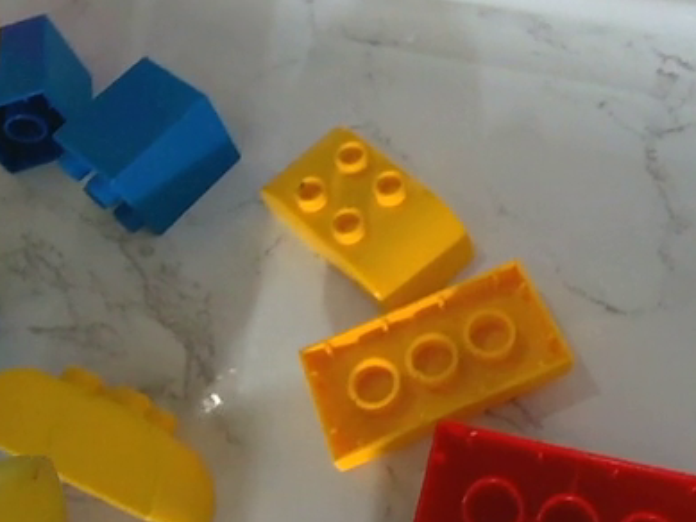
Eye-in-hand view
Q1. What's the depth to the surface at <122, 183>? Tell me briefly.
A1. 20.8 cm from the camera.

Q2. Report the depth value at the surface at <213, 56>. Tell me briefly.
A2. Its depth is about 26.8 cm.

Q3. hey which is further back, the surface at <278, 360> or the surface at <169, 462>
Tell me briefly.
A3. The surface at <278, 360> lies farther out.

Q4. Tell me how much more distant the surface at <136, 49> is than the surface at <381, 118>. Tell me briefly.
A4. Roughly 4.2 cm farther from the camera.

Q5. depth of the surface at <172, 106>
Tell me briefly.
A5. 21.4 cm from the camera.

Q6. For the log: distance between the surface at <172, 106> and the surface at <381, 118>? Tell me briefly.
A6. My estimate is 6.8 cm.

